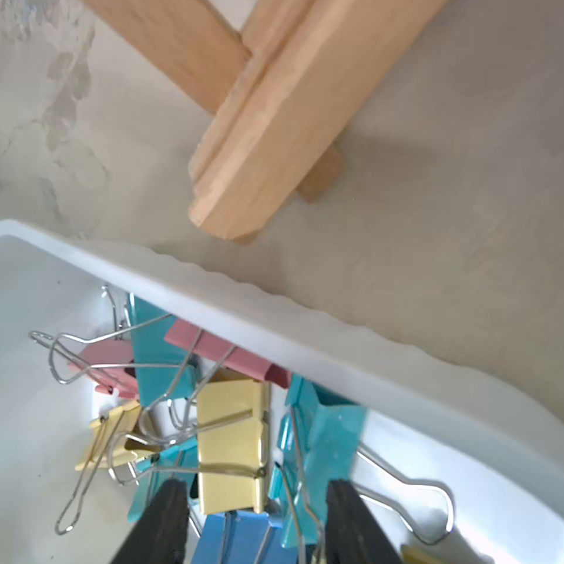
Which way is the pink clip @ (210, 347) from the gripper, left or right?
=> left
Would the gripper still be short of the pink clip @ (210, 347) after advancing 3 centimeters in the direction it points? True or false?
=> true
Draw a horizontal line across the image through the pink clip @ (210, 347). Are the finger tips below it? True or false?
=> true
